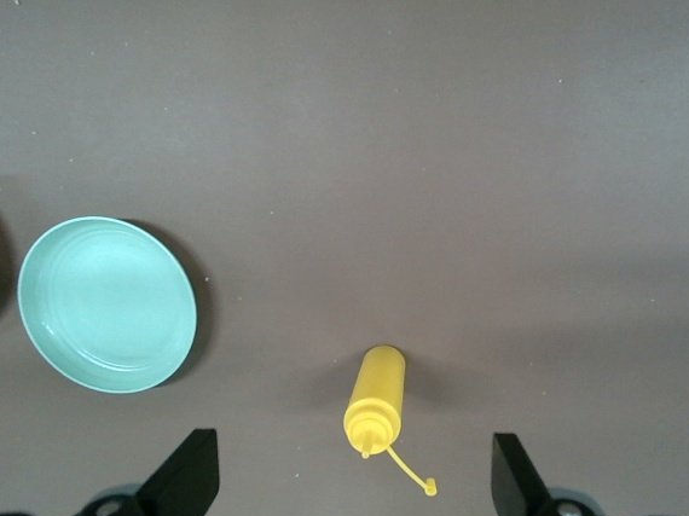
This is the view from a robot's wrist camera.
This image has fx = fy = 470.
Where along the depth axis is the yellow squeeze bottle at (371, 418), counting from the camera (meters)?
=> 0.375m.
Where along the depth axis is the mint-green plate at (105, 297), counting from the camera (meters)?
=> 0.522m.
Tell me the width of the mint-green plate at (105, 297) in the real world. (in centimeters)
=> 19.9cm.
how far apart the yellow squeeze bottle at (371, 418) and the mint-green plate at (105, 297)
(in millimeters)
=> 350mm.
